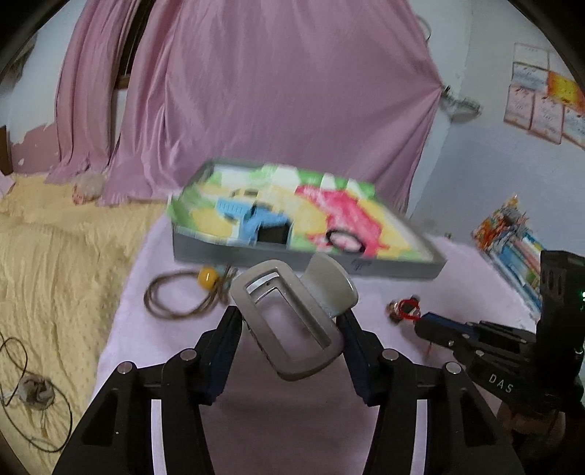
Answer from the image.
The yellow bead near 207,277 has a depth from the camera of 0.162m.
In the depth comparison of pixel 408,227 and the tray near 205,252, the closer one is the tray near 205,252.
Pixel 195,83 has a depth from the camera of 0.659m.
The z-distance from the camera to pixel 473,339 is 0.115m.
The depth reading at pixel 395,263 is 0.231m.
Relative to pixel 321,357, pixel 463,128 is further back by 0.829m.
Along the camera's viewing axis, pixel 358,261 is 0.216m out.
